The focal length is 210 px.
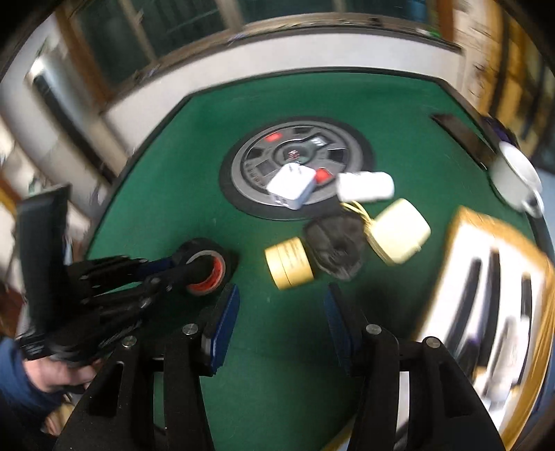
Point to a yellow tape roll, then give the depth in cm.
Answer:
(289,263), 18.1 cm

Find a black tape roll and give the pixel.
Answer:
[205, 265]

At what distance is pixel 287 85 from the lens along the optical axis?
0.46 m

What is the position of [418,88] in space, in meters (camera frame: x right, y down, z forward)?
(0.367, -0.386, 0.371)

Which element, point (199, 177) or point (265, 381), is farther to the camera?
point (199, 177)

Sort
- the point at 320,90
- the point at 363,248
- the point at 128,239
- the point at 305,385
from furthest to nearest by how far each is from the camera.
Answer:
the point at 320,90, the point at 128,239, the point at 363,248, the point at 305,385

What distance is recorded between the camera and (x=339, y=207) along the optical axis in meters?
0.23

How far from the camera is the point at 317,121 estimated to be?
33.2cm

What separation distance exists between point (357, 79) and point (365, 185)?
0.43 metres

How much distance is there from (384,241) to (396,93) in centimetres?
42.3

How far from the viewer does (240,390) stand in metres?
0.15

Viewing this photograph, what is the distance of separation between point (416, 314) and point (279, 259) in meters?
0.14

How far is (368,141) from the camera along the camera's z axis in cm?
28.3

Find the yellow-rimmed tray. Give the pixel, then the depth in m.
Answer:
(461, 222), 0.166 m

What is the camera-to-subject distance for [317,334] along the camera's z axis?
0.17 m

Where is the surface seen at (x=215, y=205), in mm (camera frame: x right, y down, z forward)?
(-84, -39, 272)

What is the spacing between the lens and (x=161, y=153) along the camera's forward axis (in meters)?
0.40

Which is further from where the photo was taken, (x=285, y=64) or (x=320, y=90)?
(x=285, y=64)

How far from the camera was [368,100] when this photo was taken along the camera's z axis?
0.35m

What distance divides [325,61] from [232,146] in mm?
1089
